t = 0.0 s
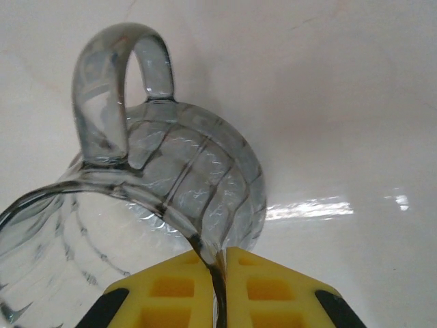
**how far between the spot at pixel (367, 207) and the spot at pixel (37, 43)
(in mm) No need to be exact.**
230

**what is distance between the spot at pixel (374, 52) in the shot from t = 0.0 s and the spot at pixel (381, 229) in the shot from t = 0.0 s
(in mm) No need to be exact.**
94

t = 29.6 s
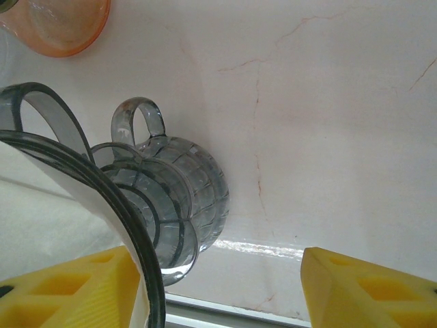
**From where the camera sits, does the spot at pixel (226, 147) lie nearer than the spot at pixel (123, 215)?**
no

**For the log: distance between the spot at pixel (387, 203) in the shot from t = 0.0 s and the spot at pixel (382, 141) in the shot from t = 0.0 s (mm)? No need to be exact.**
35

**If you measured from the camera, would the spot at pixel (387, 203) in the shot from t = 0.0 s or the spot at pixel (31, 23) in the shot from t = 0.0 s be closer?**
spot at pixel (387, 203) in the shot from t = 0.0 s

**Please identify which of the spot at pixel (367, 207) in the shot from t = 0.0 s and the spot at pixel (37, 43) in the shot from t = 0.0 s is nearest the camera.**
spot at pixel (367, 207) in the shot from t = 0.0 s

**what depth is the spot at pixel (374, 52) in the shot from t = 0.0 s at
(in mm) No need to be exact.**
126

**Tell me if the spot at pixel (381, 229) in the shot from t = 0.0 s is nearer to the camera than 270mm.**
yes

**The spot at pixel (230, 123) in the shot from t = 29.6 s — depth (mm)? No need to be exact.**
241

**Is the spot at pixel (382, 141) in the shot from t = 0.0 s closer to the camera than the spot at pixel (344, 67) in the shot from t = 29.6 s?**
yes

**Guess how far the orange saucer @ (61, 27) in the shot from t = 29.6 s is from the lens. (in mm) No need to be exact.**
254

